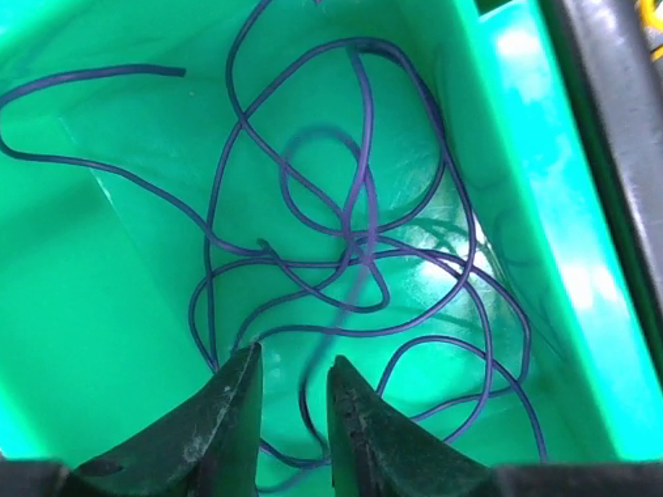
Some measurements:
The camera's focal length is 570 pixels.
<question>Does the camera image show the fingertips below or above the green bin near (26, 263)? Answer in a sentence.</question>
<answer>The fingertips appear below the green bin near (26, 263) in the camera image.</answer>
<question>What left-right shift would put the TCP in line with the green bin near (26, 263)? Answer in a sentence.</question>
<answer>The lateral move that lines the hand up with the green bin near (26, 263) is 0.060 m left.</answer>
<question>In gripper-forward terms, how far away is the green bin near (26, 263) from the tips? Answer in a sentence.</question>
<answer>Along the tool axis, the green bin near (26, 263) sits beyond the tool tip by 0.005 m.</answer>
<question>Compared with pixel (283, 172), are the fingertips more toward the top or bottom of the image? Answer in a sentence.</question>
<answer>The fingertips are closer to the bottom edge than pixel (283, 172).</answer>
